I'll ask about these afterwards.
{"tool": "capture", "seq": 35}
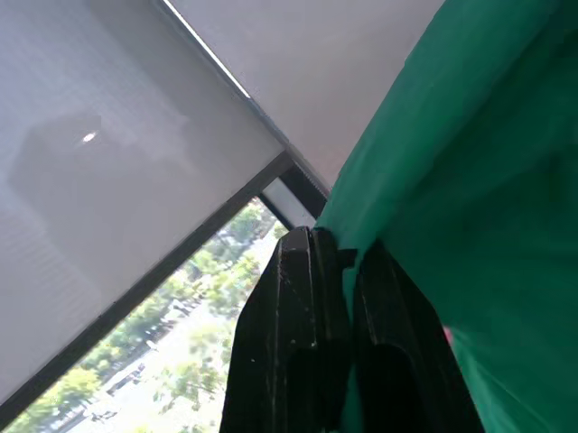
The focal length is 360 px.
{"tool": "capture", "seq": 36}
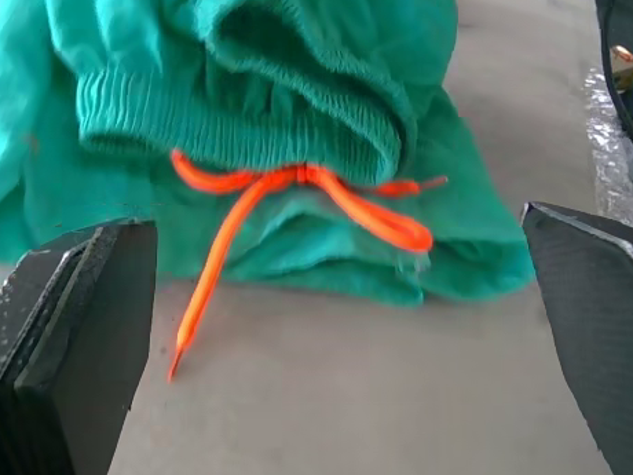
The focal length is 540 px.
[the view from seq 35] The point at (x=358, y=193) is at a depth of 7.9 centimetres.
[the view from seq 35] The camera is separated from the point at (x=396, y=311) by 6.4 centimetres.
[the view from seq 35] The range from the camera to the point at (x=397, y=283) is 6.8 centimetres.
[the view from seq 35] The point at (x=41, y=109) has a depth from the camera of 53.4 centimetres.
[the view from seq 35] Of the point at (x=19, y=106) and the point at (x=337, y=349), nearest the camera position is the point at (x=337, y=349).
